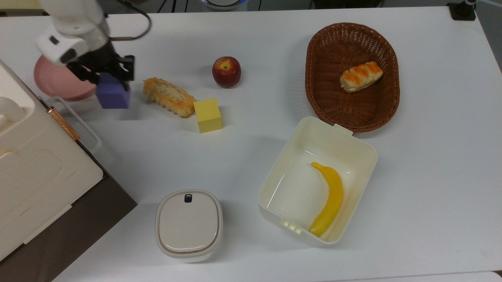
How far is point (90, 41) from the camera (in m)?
0.630
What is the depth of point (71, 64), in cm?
73.0
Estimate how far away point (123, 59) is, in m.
0.739
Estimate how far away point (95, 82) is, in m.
0.789
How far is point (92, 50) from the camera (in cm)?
66.5
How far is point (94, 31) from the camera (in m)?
0.619
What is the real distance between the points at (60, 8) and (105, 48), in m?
0.130
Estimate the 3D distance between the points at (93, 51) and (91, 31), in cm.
5.7
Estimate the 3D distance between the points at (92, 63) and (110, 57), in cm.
3.7
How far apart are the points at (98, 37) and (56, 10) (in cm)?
8.9
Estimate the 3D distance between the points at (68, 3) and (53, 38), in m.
0.099
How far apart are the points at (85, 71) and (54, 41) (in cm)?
16.6
